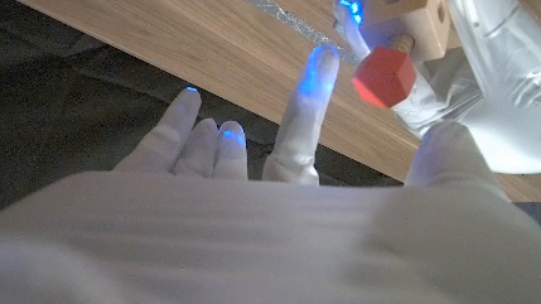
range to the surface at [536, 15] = 27.6 centimeters
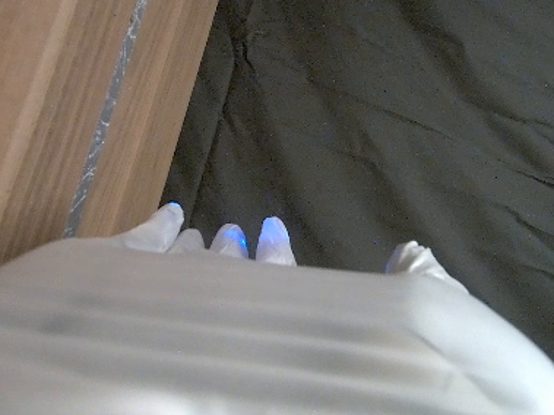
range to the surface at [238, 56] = 53.6 centimeters
